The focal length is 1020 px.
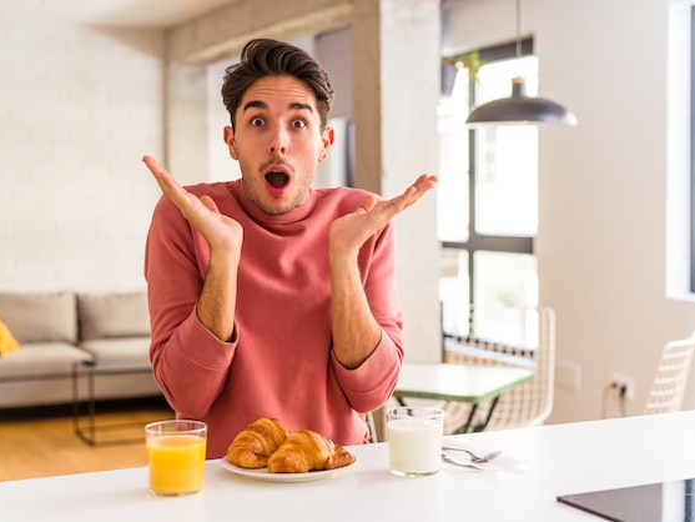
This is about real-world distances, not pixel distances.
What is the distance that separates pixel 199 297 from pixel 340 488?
1.50 feet

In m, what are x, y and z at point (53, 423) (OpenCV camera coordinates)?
(-1.82, 1.01, 6.33)

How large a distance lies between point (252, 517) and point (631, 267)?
13.3 feet

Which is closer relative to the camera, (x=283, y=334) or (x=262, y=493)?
(x=262, y=493)

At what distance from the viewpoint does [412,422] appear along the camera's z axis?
1429 millimetres

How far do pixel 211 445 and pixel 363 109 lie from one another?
3018 millimetres

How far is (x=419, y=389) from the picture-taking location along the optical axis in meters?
3.64

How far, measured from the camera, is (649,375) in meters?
4.85

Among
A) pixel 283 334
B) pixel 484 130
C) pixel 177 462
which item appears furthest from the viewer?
pixel 484 130

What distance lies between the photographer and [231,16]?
6.26 m

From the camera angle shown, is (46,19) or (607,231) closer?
(607,231)

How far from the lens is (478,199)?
6.26m

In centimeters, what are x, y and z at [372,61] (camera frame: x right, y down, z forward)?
(11, -87, 448)

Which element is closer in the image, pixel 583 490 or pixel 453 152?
pixel 583 490

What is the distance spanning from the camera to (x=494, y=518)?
1.22m

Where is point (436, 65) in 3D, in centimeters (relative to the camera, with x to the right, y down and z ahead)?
(40, -87, 457)

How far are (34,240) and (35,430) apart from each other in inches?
57.7

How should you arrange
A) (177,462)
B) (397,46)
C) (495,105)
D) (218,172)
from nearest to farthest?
(177,462) → (495,105) → (397,46) → (218,172)

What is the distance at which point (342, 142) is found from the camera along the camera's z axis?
301 inches

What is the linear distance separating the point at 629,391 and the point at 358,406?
3529 millimetres

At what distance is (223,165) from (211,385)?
617 centimetres

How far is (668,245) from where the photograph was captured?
4772 mm

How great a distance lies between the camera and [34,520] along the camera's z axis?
3.98ft
